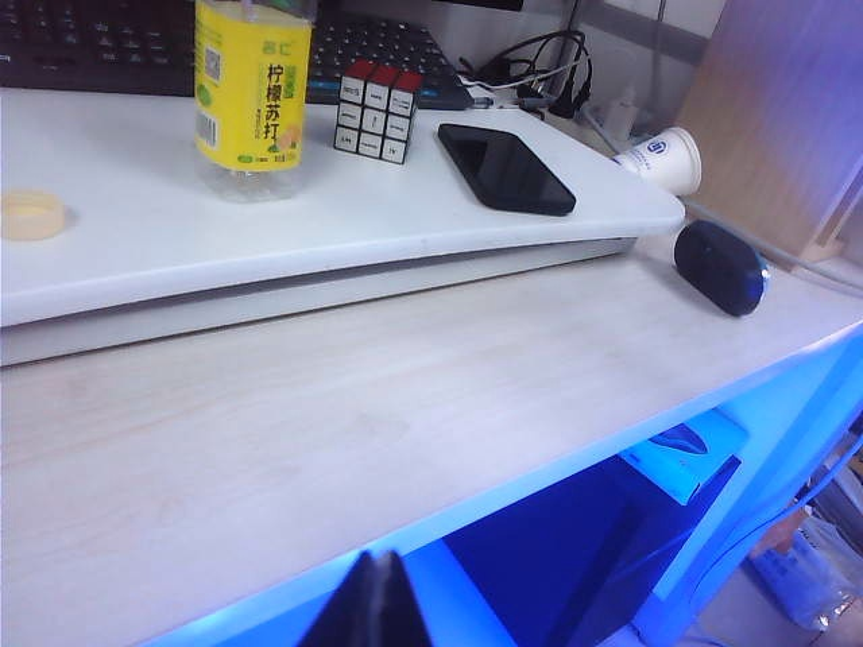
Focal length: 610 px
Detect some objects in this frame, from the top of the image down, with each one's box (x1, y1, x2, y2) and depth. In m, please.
1. black keyboard: [0, 0, 472, 109], 0.496 m
2. yellow label plastic bottle: [194, 0, 316, 201], 0.334 m
3. puzzle cube: [333, 59, 422, 164], 0.472 m
4. white power adapter: [603, 84, 639, 143], 0.795 m
5. black smartphone: [438, 124, 576, 216], 0.502 m
6. white paper cup: [612, 127, 701, 195], 0.639 m
7. beige bottle cap: [0, 190, 65, 240], 0.302 m
8. black computer mouse: [674, 220, 770, 317], 0.527 m
9. clear plastic bag: [750, 518, 863, 631], 1.264 m

